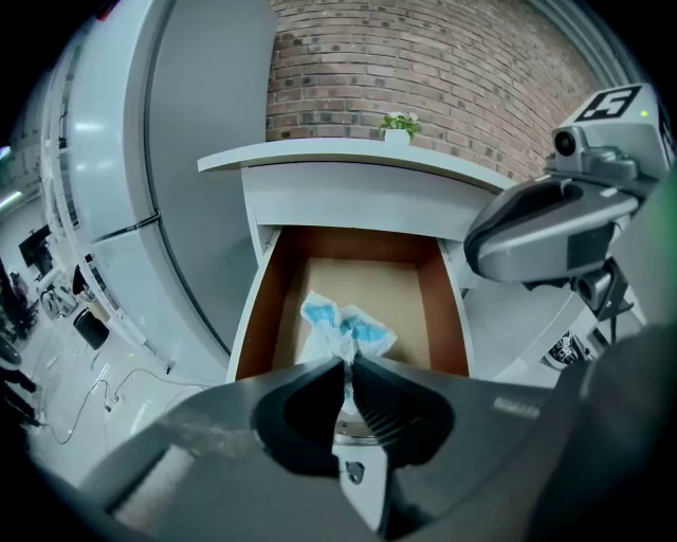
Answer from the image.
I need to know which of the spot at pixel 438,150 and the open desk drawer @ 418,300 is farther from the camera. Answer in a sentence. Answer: Between the spot at pixel 438,150 and the open desk drawer @ 418,300, the object deeper in the scene is the spot at pixel 438,150.
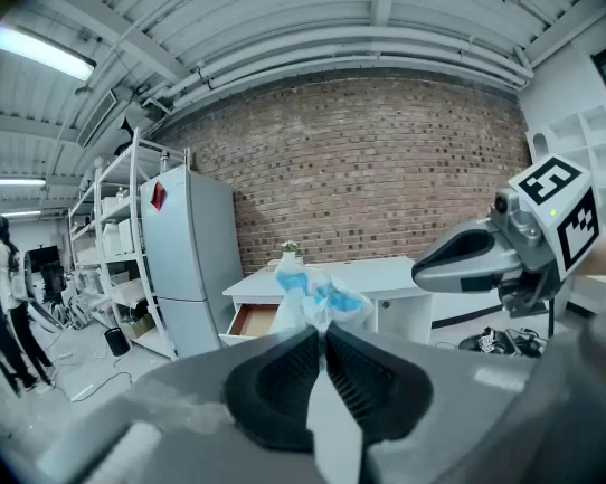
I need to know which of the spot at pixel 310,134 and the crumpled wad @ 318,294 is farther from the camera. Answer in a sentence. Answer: Between the spot at pixel 310,134 and the crumpled wad @ 318,294, the object deeper in the scene is the spot at pixel 310,134.
